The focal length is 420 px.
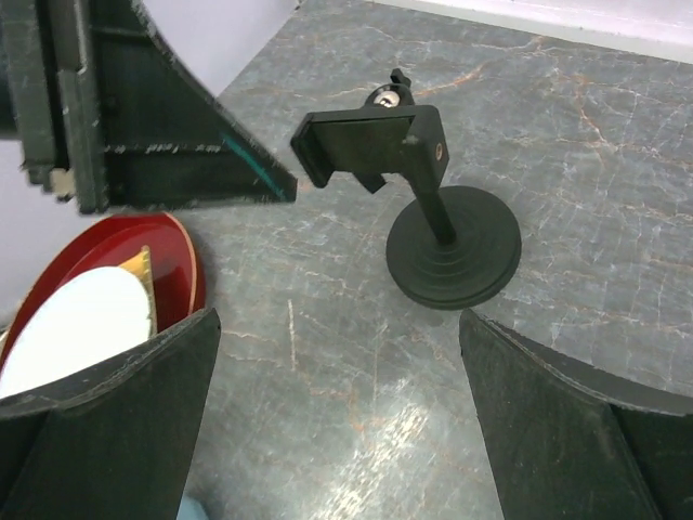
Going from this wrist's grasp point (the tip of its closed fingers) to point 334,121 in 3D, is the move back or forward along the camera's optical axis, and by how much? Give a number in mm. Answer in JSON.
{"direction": "forward", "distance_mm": 52}

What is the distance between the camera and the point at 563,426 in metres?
0.080

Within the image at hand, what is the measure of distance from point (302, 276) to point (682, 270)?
0.302 m

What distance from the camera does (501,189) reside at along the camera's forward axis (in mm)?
369

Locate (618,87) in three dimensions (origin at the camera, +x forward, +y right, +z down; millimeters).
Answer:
(366, 240, -152)

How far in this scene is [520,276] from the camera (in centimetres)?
33.0

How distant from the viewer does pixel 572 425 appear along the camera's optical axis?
0.077 metres

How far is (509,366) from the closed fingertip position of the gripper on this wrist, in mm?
61

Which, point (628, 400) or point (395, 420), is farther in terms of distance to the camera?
point (395, 420)

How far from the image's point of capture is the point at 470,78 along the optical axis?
439 mm

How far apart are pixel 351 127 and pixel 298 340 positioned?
23.3cm

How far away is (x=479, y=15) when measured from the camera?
0.474 metres

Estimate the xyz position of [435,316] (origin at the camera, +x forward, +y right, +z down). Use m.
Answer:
(0.344, 0.074, 0.045)

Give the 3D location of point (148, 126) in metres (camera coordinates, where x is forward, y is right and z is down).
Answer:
(0.159, -0.074, -0.051)

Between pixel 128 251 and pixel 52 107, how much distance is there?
442 mm

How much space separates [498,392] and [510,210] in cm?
26.3

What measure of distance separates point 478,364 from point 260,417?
0.285m

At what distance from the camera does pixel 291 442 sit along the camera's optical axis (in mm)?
347

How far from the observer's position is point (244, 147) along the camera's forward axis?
0.579ft

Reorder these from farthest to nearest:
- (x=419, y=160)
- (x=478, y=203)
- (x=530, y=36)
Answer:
(x=530, y=36) > (x=478, y=203) > (x=419, y=160)

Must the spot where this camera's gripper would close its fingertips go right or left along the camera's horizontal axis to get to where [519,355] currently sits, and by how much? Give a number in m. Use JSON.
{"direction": "right", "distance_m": 0.044}

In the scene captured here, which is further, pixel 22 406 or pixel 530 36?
pixel 530 36

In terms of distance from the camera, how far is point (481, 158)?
39.1 cm

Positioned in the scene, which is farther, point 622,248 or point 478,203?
point 478,203

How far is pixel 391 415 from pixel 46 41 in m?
0.298

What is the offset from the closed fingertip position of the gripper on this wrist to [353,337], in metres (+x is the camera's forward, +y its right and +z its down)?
(0.216, 0.010, 0.045)

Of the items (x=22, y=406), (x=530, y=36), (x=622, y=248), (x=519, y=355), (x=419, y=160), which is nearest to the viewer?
(x=22, y=406)
